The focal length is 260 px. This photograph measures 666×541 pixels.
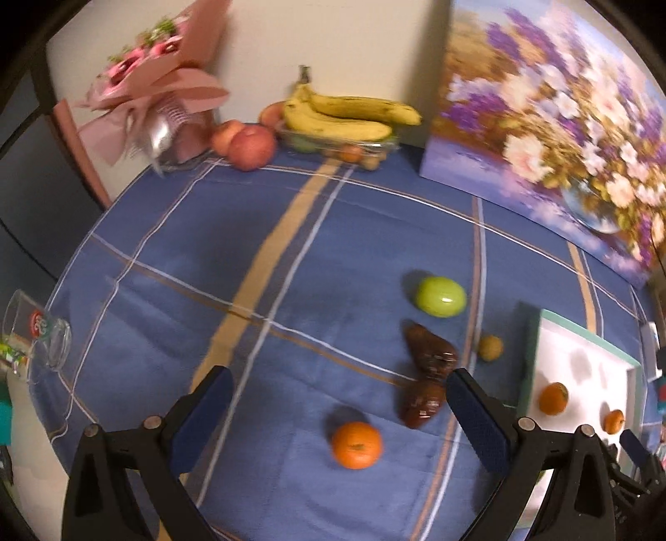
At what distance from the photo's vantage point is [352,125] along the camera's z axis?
30.6 centimetres

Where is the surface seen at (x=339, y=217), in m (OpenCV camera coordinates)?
(0.004, -0.089, 0.295)

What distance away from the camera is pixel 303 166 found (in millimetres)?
353

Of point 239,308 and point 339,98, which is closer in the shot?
point 239,308

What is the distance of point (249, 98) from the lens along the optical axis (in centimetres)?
38.5

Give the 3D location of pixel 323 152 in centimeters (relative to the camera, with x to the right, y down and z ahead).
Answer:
(-2.0, -21.8, 35.7)

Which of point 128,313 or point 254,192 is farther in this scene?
point 254,192

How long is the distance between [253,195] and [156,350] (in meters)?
0.232

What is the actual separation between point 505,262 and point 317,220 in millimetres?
240

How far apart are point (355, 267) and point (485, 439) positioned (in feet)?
0.697

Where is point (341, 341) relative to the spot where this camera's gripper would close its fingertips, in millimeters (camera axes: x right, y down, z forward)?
(4, 9, 96)

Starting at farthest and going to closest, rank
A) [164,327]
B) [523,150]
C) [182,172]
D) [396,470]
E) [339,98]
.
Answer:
1. [182,172]
2. [339,98]
3. [523,150]
4. [164,327]
5. [396,470]

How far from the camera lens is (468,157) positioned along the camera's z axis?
0.295 metres

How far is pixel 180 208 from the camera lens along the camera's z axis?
12.37 inches

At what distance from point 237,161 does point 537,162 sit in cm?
44.8

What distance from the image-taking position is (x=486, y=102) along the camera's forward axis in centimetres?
22.5

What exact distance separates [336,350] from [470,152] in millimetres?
323

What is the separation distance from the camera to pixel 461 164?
0.307 m

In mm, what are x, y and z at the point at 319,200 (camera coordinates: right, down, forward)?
(-22, -116, 311)

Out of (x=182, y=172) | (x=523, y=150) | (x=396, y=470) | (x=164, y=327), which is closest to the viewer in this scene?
(x=396, y=470)

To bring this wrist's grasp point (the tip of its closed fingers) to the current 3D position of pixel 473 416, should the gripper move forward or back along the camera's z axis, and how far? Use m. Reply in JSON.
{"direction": "back", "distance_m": 0.054}

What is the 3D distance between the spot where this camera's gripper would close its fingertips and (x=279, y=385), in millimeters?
101

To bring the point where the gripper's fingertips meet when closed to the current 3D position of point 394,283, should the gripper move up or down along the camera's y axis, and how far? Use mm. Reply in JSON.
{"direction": "up", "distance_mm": 44}

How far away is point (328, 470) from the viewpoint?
0.172 meters

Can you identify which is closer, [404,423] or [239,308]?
[404,423]

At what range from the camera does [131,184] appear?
366mm

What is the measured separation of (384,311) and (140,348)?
0.264 m
